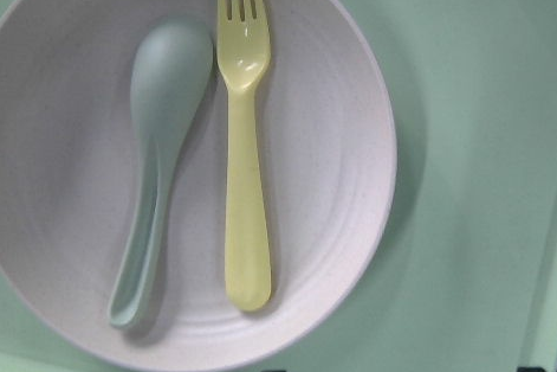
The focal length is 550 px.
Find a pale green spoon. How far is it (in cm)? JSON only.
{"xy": [174, 56], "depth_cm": 25.0}
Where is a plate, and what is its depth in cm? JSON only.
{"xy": [58, 171], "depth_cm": 26.7}
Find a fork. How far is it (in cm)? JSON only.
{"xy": [243, 46], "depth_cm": 25.6}
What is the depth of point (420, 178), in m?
0.27
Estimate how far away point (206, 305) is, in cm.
27.3
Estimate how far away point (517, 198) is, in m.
0.27
